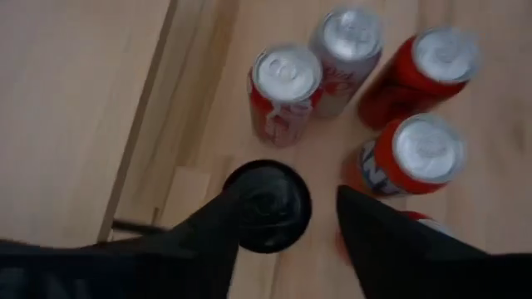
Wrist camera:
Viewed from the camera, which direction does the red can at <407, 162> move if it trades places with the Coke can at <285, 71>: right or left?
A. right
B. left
B. left
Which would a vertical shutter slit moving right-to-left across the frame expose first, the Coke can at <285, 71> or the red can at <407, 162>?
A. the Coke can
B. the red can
B. the red can
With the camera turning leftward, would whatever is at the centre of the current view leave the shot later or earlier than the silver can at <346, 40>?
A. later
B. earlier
A. later
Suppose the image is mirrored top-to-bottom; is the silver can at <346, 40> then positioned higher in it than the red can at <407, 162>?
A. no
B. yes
A. no
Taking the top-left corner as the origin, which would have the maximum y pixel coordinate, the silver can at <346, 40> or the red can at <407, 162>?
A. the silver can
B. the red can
B. the red can
